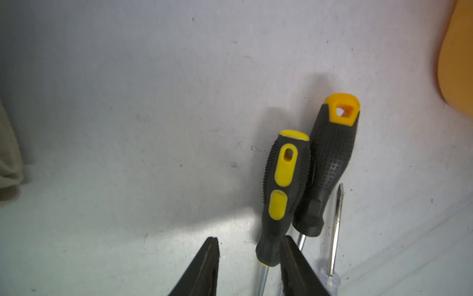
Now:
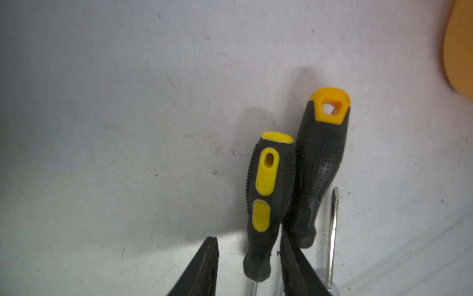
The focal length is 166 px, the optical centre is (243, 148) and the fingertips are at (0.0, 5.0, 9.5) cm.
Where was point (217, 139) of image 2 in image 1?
[238, 135]
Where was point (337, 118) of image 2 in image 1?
[349, 120]
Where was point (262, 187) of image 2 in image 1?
[281, 179]
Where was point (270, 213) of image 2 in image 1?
[286, 203]
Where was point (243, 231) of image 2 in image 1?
[257, 220]
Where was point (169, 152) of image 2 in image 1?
[194, 145]
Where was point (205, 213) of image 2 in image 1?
[223, 202]
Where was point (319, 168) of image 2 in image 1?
[331, 164]
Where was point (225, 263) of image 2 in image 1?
[238, 251]
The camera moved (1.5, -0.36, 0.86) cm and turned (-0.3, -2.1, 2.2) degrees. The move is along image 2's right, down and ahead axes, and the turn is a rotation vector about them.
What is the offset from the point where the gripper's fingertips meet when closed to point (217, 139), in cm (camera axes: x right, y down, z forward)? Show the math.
Match in image 1: (238, 135)
Lens distortion: small
With the camera's turn undone = (238, 135) rotated by (0.3, 2.1, -2.2) degrees = (244, 134)
Shift in x = 244 - 217 = 27 px
Pixels from centre = 244 - 243 = 1 px
Depth = (focal length * move right - pixels from centre * move ahead) / shift = (166 * 1.5 - 1 * 0.86) / 27 = (249 - 0.86) / 27 = 248.14 / 27 = 9.2 cm
Right of the camera = (x - centre x) * depth / focal length = (217 - 243) * 9.2 / 166 = -1.4 cm
Down from the camera = (y - centre y) * depth / focal length = (139 - 148) * 9.2 / 166 = -0.5 cm
Offset = (right, down, depth) - fingertips = (-1.4, -0.5, 9.2) - (0.0, 5.0, 9.5) = (-1.4, -5.5, -0.3) cm
Is that point where the fingertips would close? no
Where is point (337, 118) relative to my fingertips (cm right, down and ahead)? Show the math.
Match in image 1: (349, 120)
Lens distortion: small
With the camera's turn undone = (349, 120) rotated by (0.3, 2.1, -2.2) degrees = (357, 114)
Shift in x = 357 - 337 = 20 px
Pixels from centre = 357 - 243 = 114 px
Depth = (focal length * move right - pixels from centre * move ahead) / shift = (166 * 1.5 - 114 * 0.86) / 20 = (249 - 98.04) / 20 = 150.96 / 20 = 7.5 cm
Right of the camera = (x - centre x) * depth / focal length = (337 - 243) * 7.5 / 166 = 4.2 cm
Down from the camera = (y - centre y) * depth / focal length = (118 - 148) * 7.5 / 166 = -1.4 cm
Offset = (right, down, depth) - fingertips = (4.2, -1.4, 7.5) - (0.0, 5.0, 9.5) = (4.2, -6.4, -2.0) cm
Is that point where the fingertips would close? no
